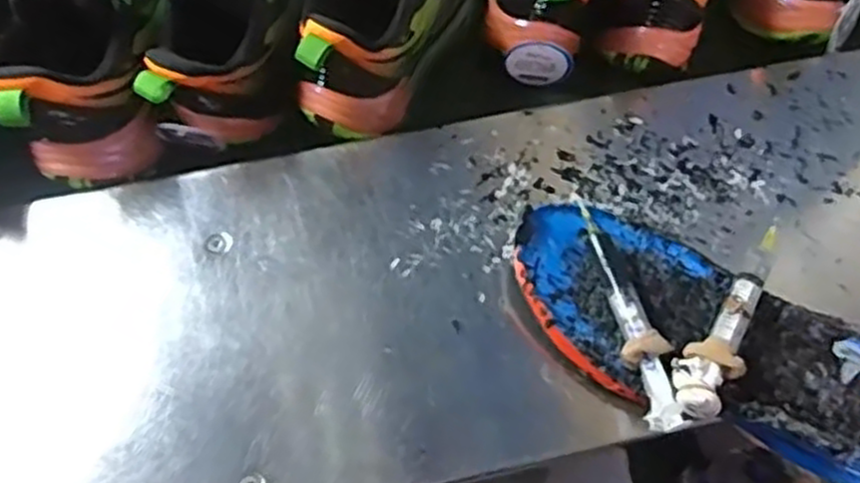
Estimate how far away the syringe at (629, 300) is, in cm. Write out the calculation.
Endpoints: (579, 196), (657, 431)
True size ≈ 14.8 cm
Size in pixels = √((657 - 579)² + (431 - 196)²) = 248 px
Focal length ≈ 770 px
Depth = focal length × true size / size in pixels = 770 × 14.8 / 248 = 46.0 cm
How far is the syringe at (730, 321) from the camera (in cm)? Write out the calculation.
Endpoints: (777, 230), (675, 396)
True size ≈ 11.3 cm
Size in pixels = √((777 - 675)² + (396 - 230)²) = 195 px
Depth = focal length × true size / size in pixels = 770 × 11.3 / 195 = 44.6 cm
